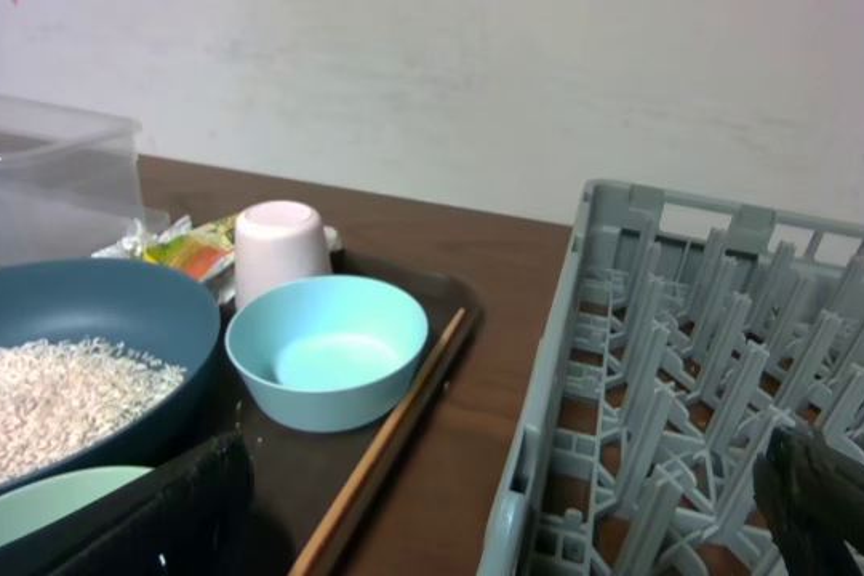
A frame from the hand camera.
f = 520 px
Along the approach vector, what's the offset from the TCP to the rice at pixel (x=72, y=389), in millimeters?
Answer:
Roughly 175mm.
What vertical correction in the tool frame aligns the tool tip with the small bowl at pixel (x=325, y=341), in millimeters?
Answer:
Down: 119mm.
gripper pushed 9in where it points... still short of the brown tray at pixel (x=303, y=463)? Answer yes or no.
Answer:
No.
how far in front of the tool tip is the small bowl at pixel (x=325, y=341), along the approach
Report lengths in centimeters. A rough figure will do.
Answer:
Roughly 25cm.
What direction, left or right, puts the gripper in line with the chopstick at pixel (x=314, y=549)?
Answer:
Left.
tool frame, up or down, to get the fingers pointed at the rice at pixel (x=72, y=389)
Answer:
Down.
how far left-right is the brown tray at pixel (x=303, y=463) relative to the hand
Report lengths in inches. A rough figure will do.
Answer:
Left: 4in.
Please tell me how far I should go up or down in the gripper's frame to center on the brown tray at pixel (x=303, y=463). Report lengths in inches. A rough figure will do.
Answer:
Down: 5in.
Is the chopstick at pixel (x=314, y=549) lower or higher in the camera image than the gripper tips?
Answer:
Lower.
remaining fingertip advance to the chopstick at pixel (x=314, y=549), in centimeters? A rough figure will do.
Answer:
Roughly 9cm.
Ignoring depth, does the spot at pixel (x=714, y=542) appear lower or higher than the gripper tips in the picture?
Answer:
Lower.
